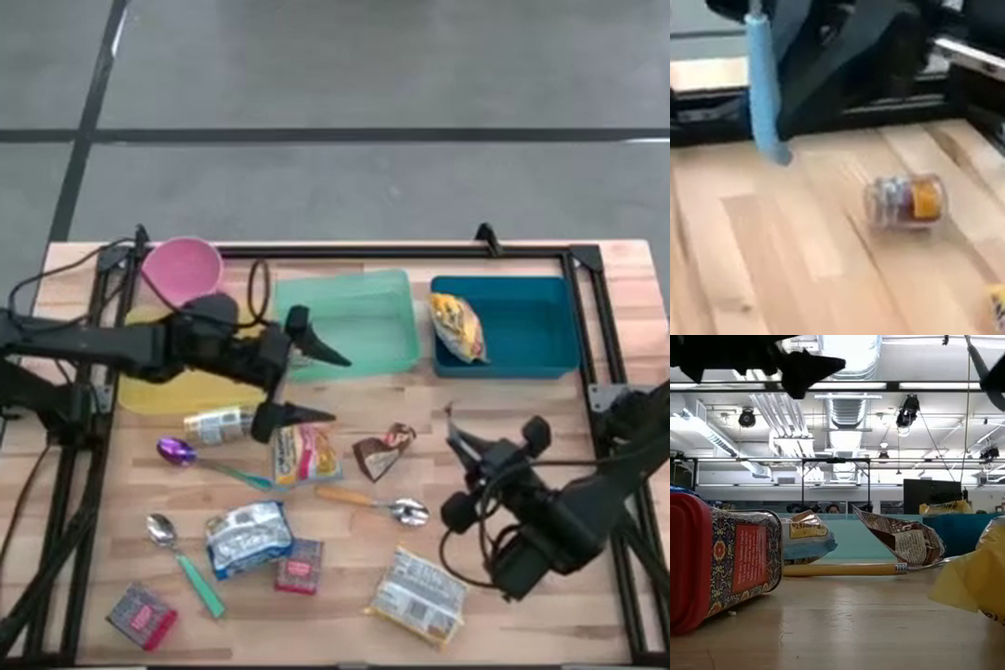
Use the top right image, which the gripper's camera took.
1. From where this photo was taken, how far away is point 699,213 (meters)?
0.527 meters
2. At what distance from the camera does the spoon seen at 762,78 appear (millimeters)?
268 millimeters
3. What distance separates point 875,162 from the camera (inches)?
24.4 inches
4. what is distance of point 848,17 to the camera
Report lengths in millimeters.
294 millimeters
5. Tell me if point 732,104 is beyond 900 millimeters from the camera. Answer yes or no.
no
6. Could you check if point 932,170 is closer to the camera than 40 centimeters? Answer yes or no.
no
